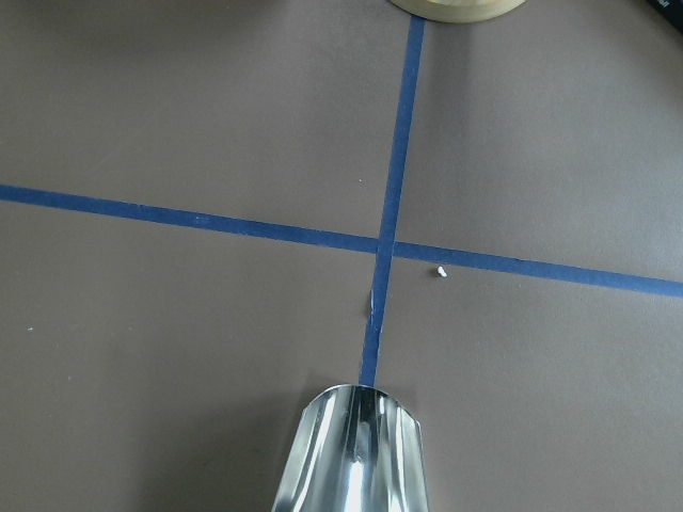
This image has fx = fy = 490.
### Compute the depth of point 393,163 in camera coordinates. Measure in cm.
32 cm

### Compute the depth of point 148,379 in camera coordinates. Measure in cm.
31 cm

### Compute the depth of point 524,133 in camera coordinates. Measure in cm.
33 cm

